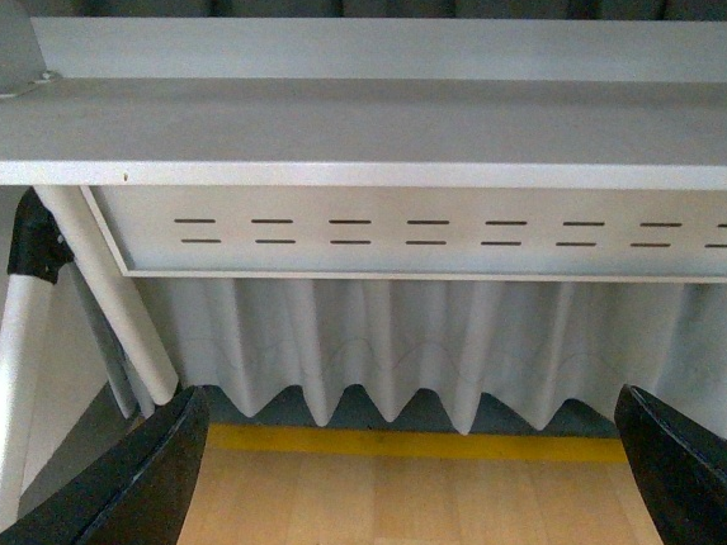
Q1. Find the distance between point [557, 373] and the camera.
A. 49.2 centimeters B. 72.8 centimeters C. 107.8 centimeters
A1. B. 72.8 centimeters

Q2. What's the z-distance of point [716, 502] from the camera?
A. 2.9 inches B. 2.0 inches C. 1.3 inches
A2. A. 2.9 inches

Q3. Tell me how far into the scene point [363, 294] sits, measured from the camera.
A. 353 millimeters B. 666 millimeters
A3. B. 666 millimeters

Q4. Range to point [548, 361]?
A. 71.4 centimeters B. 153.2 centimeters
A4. A. 71.4 centimeters

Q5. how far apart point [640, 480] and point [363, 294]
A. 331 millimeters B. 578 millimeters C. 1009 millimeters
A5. B. 578 millimeters

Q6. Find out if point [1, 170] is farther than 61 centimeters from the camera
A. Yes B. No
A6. B. No

